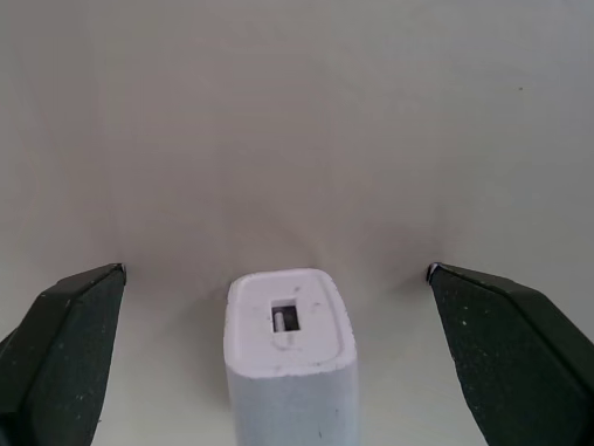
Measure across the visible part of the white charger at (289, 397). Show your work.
Real size ≈ 2.3 cm
Edge pixels: (231, 402), (356, 393)
Size in the image = √((356 − 231)² + (402 − 393)²) = 125 px
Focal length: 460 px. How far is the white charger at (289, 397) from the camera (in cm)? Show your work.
Depth = focal length × real size / size in the image = 460 × 2.3 / 125 = 8.5 cm
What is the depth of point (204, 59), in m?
0.087
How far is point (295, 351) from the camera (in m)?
0.083
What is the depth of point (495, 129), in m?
0.091
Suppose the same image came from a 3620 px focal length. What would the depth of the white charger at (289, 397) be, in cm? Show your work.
Depth = focal length × real size / size in the image = 3620 × 2.3 / 125 = 66.6 cm
